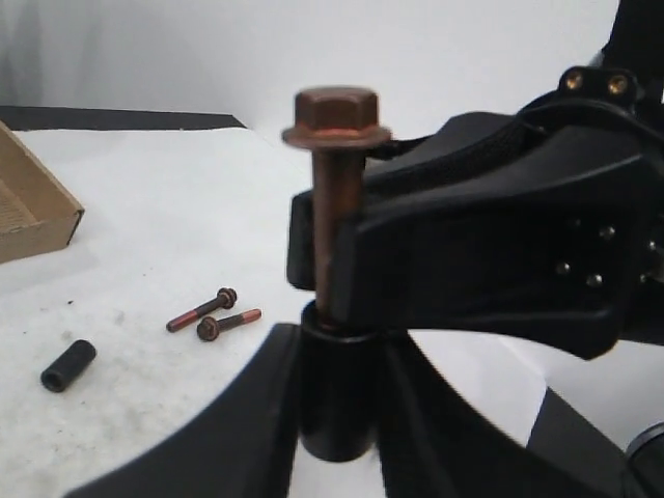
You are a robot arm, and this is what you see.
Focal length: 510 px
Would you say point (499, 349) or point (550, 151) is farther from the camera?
That's point (499, 349).
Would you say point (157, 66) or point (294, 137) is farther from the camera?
That's point (157, 66).
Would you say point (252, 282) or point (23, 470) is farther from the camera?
That's point (252, 282).
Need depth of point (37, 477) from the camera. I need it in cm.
Roughly 27.9 cm from the viewpoint.
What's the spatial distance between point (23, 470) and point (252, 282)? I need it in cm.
Looks like 27.0 cm.
